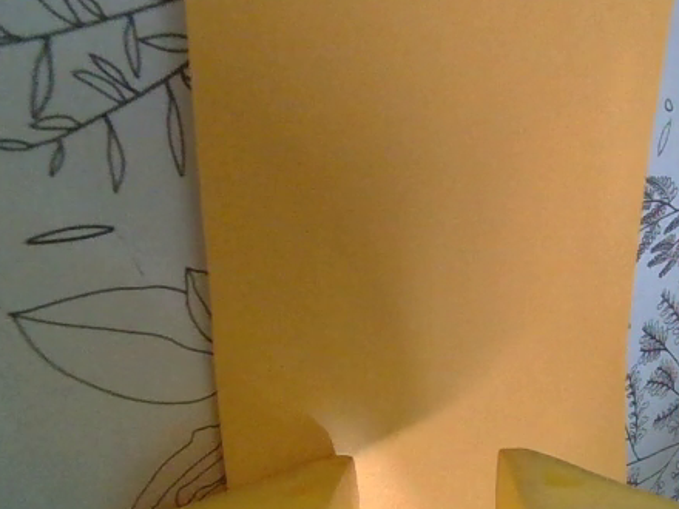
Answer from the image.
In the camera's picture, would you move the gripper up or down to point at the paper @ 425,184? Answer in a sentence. To line up on the paper @ 425,184, the camera view shows the gripper should go up.
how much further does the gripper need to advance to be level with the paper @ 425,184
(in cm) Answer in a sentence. For the fingertips to be even with the paper @ 425,184, the arm must advance 1.6 centimetres.
